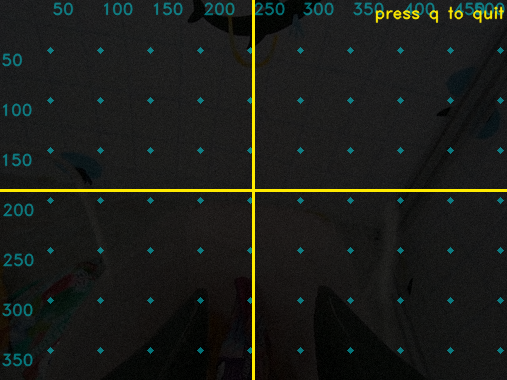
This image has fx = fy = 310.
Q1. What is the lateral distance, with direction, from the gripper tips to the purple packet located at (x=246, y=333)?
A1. 1.1 cm left

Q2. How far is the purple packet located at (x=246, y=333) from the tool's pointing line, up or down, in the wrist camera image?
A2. 13.3 cm down

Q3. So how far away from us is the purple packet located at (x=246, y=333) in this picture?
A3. 24.1 cm

